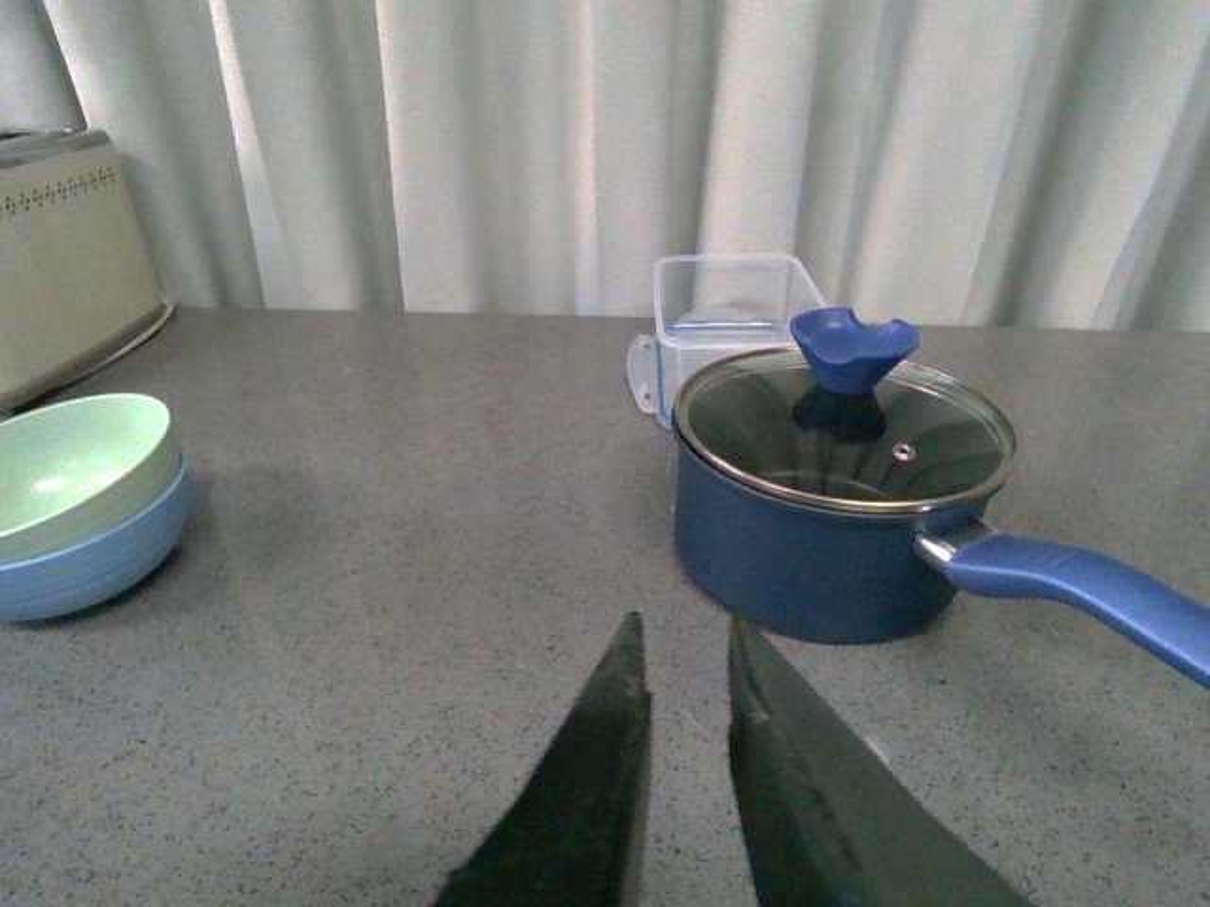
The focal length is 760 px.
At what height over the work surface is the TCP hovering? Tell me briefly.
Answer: The tips are 199 mm up.
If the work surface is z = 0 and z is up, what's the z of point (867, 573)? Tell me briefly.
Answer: Its height is 51 mm.
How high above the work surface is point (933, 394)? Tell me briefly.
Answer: It's 94 mm up.
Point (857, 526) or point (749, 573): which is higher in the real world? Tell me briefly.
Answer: It's point (857, 526).
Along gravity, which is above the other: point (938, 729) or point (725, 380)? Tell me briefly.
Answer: Point (725, 380) is higher.
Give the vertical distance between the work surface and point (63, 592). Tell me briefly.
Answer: It's 31 mm up.
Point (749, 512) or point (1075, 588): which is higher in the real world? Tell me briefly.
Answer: It's point (1075, 588).
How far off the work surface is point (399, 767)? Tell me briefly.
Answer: It's 0 mm up.
